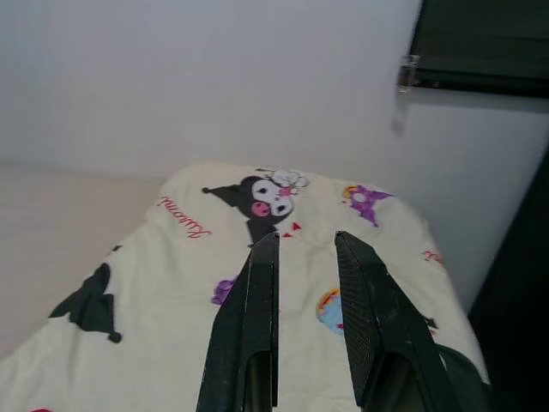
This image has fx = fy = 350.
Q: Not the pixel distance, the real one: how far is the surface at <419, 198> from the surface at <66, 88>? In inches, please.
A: Roughly 39.0 inches.
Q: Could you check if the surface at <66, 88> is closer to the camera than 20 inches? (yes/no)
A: No
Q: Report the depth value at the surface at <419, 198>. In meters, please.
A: Roughly 0.968 meters.
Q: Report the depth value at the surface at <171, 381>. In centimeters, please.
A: Somewhere near 43.7 centimeters.
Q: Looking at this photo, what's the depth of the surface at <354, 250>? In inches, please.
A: I'd estimate 3.7 inches.
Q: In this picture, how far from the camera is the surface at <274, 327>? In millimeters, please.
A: About 72 millimeters.
